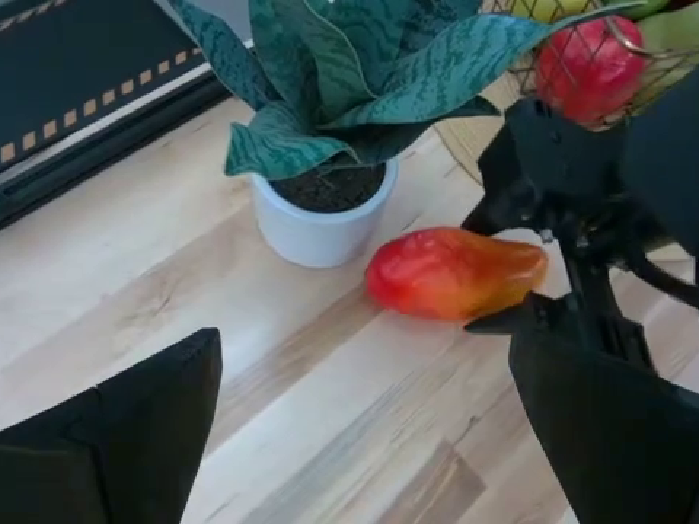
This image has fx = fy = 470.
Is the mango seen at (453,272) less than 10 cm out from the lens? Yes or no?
no
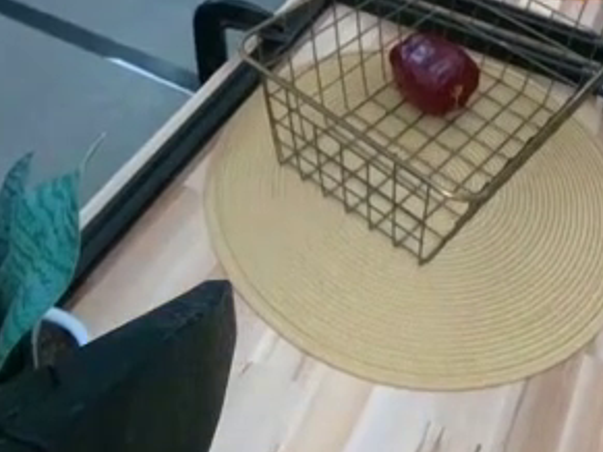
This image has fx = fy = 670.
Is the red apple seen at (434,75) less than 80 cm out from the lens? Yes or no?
yes
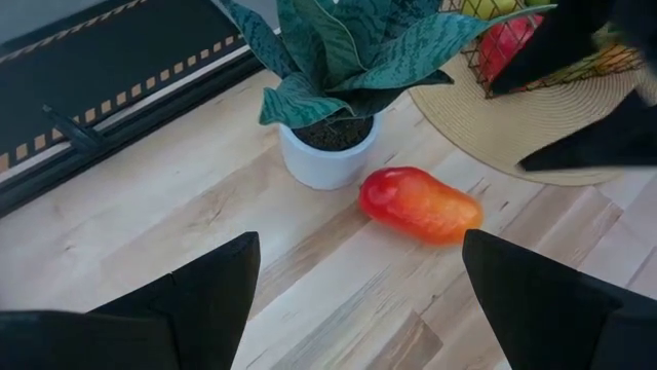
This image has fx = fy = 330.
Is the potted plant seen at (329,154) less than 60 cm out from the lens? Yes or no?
yes
